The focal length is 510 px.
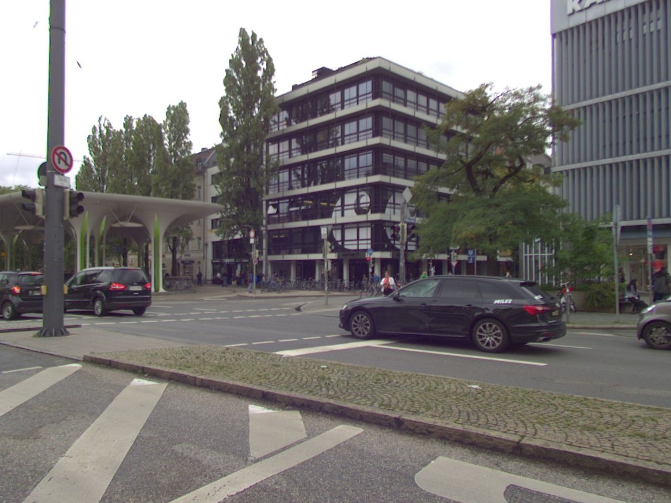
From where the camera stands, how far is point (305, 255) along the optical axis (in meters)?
63.9

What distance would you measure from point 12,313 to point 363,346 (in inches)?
451

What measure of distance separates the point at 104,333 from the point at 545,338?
9.17 metres

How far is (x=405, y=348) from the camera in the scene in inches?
401

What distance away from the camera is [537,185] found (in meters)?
23.4

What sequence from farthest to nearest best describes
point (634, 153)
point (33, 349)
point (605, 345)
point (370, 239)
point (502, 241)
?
1. point (370, 239)
2. point (634, 153)
3. point (502, 241)
4. point (605, 345)
5. point (33, 349)

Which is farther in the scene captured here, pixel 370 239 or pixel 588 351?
pixel 370 239

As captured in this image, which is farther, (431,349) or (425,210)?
(425,210)

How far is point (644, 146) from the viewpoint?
34122 millimetres

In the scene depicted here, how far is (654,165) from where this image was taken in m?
33.8

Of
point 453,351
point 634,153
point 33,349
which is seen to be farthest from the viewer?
point 634,153

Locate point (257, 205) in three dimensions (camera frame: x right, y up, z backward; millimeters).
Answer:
(-8715, 4952, -56383)

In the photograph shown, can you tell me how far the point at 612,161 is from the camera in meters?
34.7

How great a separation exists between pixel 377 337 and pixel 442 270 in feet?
162

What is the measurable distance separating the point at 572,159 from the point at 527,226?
18736 mm

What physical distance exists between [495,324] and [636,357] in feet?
7.96

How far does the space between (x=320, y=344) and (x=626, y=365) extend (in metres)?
5.27

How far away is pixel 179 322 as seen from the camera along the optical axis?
15.7m

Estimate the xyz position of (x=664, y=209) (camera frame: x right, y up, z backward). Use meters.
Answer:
(19.47, 2.45, -33.16)

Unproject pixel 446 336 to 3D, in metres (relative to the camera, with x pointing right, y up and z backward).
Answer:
(2.15, -1.62, -10.34)

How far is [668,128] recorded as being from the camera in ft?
109

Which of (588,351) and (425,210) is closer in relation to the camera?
(588,351)

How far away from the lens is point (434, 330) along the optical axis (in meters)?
10.6
